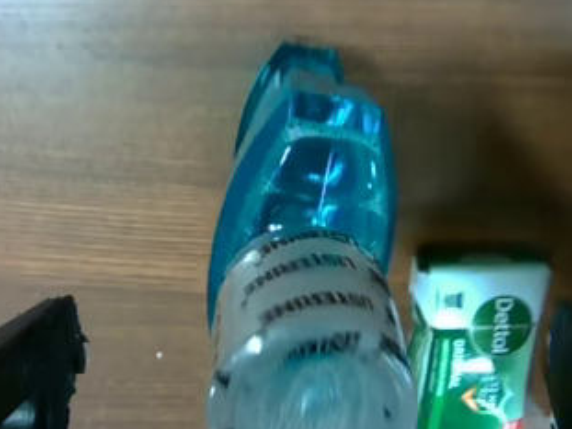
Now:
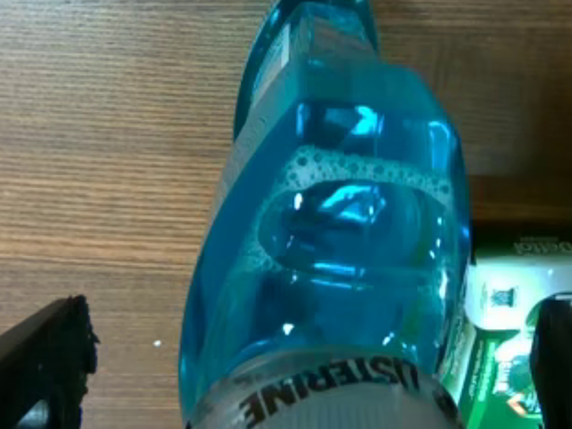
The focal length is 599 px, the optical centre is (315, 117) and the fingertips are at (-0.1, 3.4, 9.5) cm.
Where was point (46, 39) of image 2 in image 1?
[83, 87]
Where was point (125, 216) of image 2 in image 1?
[139, 237]
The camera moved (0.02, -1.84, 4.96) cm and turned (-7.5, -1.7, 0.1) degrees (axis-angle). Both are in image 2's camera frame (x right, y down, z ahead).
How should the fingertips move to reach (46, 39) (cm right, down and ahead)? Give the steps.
In image 1: (83, 87)
Lens distortion: small
Corrected for the turn = (83, 87) rotated by (7.5, 1.7, -0.1) degrees = (100, 9)
Disparity in x = 100 - 46 = 54 px
Pixels from centre = 100 - 315 = -215 px
Depth = (focal length * move right - pixels from centre * move ahead) / disparity = (599 * 0.02 - (-215) * 4.96) / 54 = (11.98 - (-1066.4)) / 54 = 1078.38 / 54 = 20.0 cm
Right of the camera = (x - centre x) * depth / focal length = (46 - 315) * 20.0 / 599 = -9.0 cm
Down from the camera = (y - centre y) * depth / focal length = (39 - 117) * 20.0 / 599 = -2.6 cm
From the fingertips = (right, down, depth) - fingertips = (-9.0, -2.6, 20.0) - (-0.1, 3.4, 9.5) = (-8.9, -6.0, 10.5) cm
Between the fingers? no
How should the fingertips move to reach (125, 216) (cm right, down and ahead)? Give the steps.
In image 1: (139, 237)
Lens distortion: small
Corrected for the turn = (139, 237) rotated by (7.5, 1.7, -0.1) degrees = (161, 157)
Disparity in y = 157 - 216 = -59 px
Pixels from centre = 157 - 117 = 40 px
Depth = (focal length * move down - pixels from centre * move ahead) / disparity = (599 * (-1.84) - 40 * 4.96) / (-59) = (-1102.16 - 198.4) / (-59) = -1300.56 / (-59) = 22.0 cm
Right of the camera = (x - centre x) * depth / focal length = (125 - 315) * 22.0 / 599 = -7.0 cm
Down from the camera = (y - centre y) * depth / focal length = (216 - 117) * 22.0 / 599 = 3.6 cm
From the fingertips = (right, down, depth) - fingertips = (-7.0, 3.6, 22.0) - (-0.1, 3.4, 9.5) = (-6.9, 0.2, 12.5) cm
Between the fingers? no
